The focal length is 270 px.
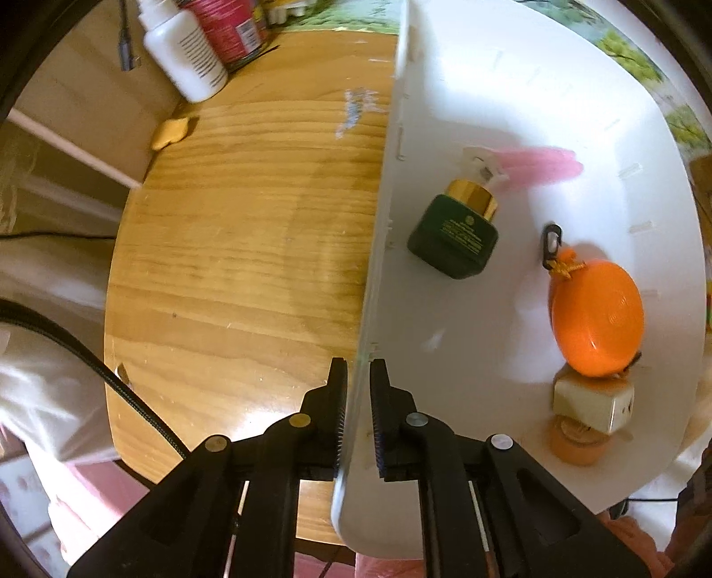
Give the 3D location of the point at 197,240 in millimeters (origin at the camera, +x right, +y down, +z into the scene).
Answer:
(-181, -65, 268)

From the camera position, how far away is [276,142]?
0.902ft

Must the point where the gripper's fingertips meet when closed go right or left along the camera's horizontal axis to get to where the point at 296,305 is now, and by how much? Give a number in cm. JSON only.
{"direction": "left", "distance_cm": 5.9}

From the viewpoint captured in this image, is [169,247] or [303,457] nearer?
[303,457]

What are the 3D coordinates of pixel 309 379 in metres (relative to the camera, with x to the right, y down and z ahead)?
(-0.046, 0.081, 0.260)

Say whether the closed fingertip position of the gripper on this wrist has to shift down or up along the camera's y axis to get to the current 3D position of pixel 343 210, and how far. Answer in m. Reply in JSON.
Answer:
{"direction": "up", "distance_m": 0.125}

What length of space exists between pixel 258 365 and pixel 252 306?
0.06 metres

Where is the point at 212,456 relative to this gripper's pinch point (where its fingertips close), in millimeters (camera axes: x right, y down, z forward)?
(-41, 11, -70)

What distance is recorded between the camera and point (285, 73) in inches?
11.18

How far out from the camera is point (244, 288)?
0.869 feet

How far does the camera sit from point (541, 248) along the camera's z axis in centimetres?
22.1

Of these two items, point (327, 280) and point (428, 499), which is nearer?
point (428, 499)

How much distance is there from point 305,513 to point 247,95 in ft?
1.80

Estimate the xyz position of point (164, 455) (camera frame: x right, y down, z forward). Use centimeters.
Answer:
(-25.8, 21.2, 25.3)

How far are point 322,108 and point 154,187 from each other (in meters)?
0.25

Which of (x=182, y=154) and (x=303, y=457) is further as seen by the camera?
(x=182, y=154)

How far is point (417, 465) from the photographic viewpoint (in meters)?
0.07

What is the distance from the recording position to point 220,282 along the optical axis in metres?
0.27

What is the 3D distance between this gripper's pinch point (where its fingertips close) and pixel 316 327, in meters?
0.14

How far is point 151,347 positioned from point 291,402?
7.54 inches

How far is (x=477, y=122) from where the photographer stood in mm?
235

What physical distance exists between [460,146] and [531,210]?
9.8 centimetres

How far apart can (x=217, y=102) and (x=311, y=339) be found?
0.36 meters

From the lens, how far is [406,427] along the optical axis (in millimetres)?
75

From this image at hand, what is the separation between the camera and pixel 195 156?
27.6 centimetres
